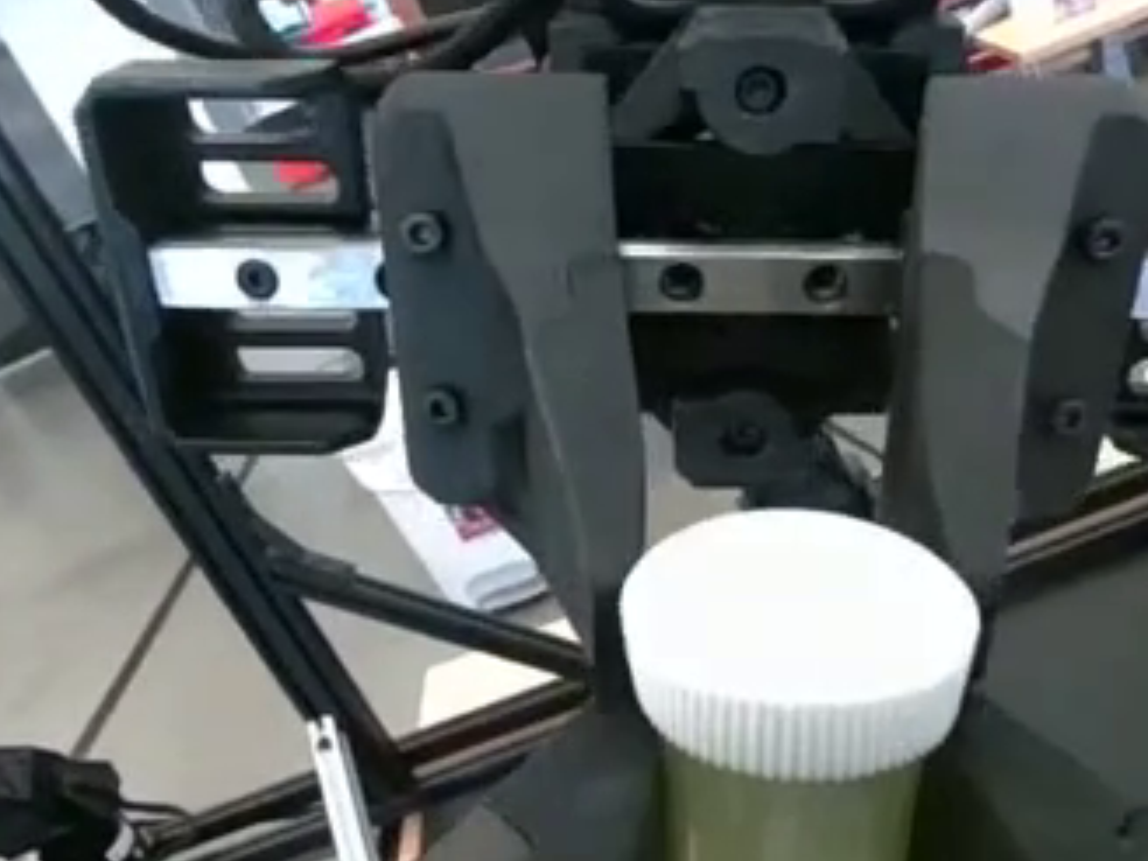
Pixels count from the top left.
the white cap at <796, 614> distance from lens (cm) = 9.0
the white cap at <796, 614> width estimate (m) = 0.027
